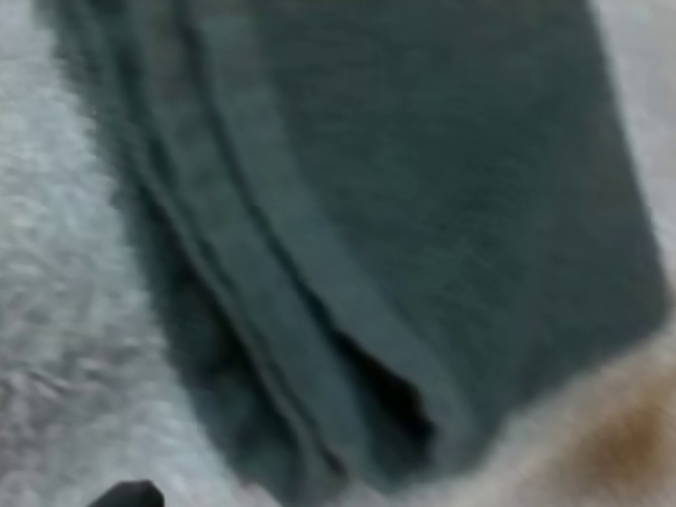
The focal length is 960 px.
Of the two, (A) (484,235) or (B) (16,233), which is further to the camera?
(A) (484,235)

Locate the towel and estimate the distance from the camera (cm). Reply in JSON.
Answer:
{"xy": [367, 173], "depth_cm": 22.7}

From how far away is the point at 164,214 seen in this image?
20.5 centimetres

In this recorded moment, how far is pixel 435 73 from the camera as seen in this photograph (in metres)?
0.248

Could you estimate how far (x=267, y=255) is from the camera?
0.684 ft

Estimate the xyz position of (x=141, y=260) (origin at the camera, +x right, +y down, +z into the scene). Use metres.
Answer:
(-0.040, 0.002, 0.202)

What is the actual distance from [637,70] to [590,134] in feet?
0.164

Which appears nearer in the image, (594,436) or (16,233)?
(16,233)

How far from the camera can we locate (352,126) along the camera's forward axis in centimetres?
22.8

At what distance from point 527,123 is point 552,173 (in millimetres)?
16

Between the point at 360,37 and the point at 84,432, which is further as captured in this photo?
the point at 360,37

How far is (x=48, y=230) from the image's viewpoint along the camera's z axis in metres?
0.192

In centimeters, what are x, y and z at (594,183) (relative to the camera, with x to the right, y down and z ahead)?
(7.6, -2.1, 28.2)

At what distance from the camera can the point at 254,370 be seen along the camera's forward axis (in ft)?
0.697

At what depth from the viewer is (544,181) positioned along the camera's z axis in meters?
0.267

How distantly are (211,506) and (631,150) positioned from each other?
0.184m

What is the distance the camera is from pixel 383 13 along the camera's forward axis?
9.46 inches

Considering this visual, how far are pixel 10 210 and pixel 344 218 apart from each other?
0.070 meters
